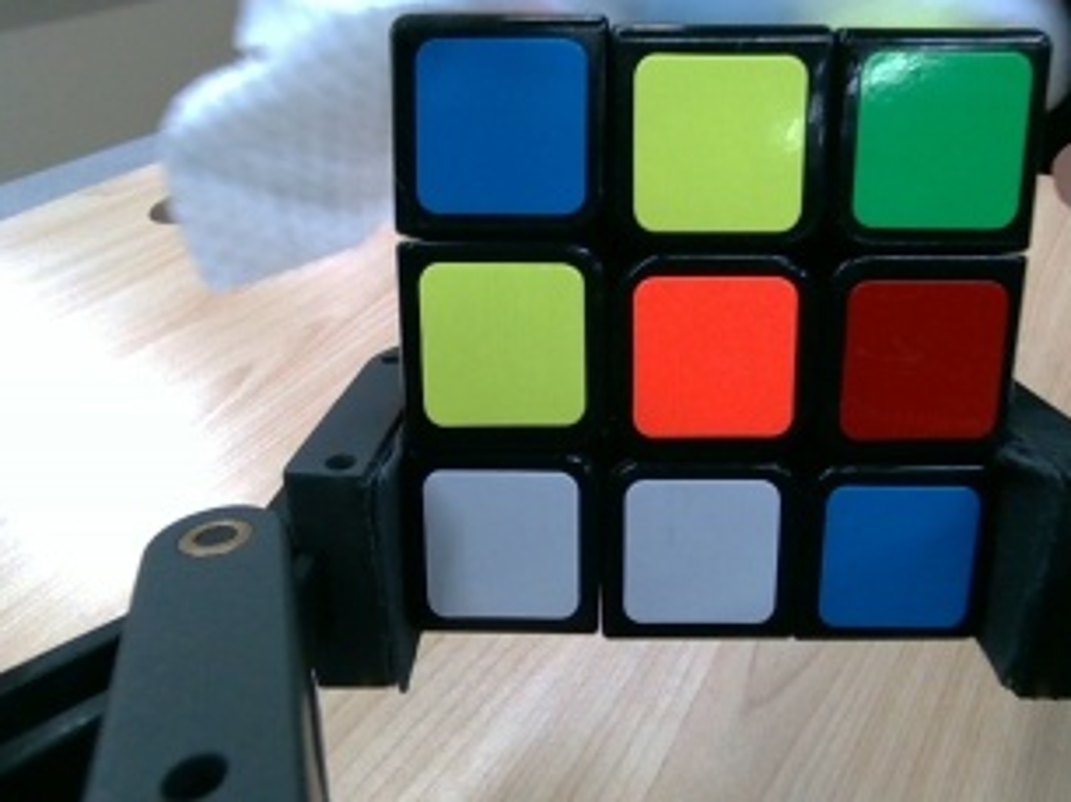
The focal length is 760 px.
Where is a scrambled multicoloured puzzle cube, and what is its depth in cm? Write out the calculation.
Position in the image: (715, 208)
Endpoints: (405, 320), (1014, 340)
Size in the image = sqrt((1014 - 405)**2 + (340 - 320)**2) = 609 px
True size ~ 5.9 cm
Depth = focal length * true size / size in the image = 760 * 5.9 / 609 = 7.4 cm
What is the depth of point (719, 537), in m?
0.08
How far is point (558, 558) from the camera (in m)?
0.08
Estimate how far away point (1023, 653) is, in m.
0.07
